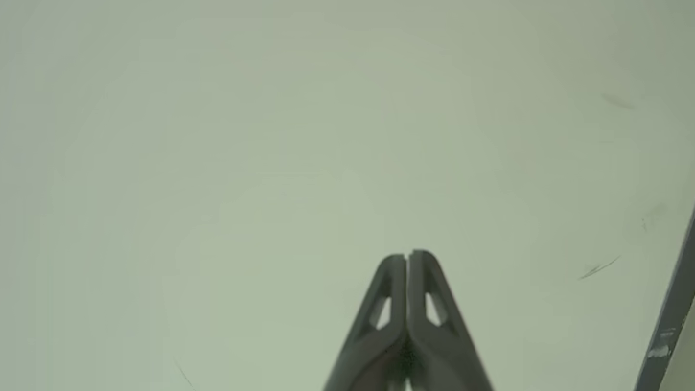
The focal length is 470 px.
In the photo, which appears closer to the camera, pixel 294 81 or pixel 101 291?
pixel 294 81

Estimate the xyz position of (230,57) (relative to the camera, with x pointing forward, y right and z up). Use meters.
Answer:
(0.507, -0.116, 0.138)

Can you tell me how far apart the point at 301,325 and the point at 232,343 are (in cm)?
10.8

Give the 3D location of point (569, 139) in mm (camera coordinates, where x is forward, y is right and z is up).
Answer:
(551, 263, 66)

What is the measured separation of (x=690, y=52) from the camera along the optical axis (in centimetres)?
50.2

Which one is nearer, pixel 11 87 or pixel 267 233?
pixel 11 87

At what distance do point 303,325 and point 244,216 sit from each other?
199 millimetres

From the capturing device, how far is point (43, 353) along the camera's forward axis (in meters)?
0.688

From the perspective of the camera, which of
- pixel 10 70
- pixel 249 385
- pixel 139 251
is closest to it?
pixel 10 70

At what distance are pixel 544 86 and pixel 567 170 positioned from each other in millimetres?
115

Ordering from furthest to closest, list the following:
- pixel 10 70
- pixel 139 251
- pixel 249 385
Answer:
pixel 249 385 > pixel 139 251 > pixel 10 70

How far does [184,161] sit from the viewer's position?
22.08 inches

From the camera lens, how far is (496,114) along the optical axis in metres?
0.535

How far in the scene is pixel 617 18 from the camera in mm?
486

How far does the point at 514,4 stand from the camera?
1.574ft

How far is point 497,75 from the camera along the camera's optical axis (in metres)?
0.515

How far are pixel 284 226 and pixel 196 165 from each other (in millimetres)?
126

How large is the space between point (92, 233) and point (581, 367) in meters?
0.766

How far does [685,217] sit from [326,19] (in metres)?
0.530

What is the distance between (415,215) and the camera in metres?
0.601

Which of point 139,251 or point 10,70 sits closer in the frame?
point 10,70

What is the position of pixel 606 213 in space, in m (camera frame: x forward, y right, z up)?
(0.602, 0.341, -0.022)

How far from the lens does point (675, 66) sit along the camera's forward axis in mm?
510
